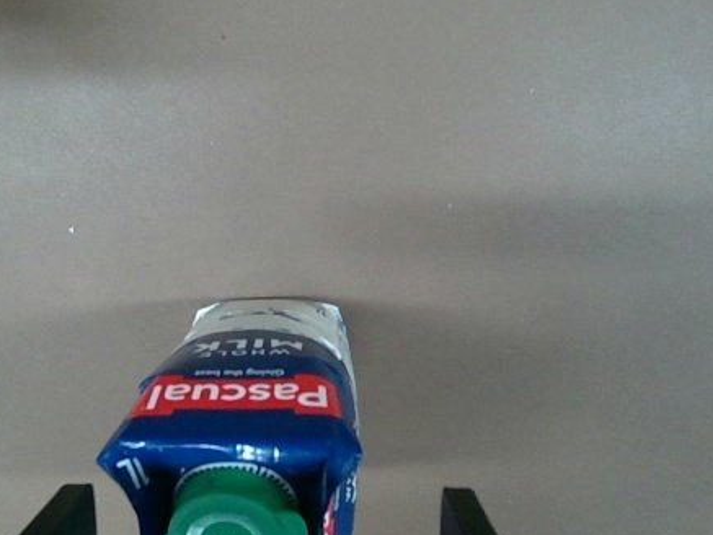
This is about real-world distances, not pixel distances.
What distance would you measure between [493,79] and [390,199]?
0.08 meters

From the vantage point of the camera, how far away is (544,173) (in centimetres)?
33.9

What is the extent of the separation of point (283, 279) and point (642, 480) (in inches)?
9.35

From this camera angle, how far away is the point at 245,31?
313 mm

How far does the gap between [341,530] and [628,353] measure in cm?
24.4

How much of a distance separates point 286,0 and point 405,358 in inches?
7.63

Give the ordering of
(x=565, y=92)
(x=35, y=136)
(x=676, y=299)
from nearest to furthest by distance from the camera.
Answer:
(x=35, y=136), (x=565, y=92), (x=676, y=299)

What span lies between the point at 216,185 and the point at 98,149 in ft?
0.20

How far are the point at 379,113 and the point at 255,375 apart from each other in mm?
185

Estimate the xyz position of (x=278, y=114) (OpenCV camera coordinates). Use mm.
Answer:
(-40, -77, 321)

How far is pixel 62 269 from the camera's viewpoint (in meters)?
0.32

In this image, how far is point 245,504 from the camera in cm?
14.4

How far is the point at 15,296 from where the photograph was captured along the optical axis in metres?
0.32

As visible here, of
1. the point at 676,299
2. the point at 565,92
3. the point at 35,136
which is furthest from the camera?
the point at 676,299

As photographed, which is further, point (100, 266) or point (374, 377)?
point (374, 377)

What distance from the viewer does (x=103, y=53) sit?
30.7 cm

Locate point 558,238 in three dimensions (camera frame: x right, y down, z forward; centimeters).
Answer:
(10.7, -1.5, 34.5)

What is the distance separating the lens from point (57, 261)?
1.050 ft

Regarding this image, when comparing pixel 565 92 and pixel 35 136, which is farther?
pixel 565 92

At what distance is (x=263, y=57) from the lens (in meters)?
0.32

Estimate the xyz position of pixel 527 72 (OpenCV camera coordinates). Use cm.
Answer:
(8.6, -9.9, 33.1)

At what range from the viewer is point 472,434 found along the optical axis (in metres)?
0.36
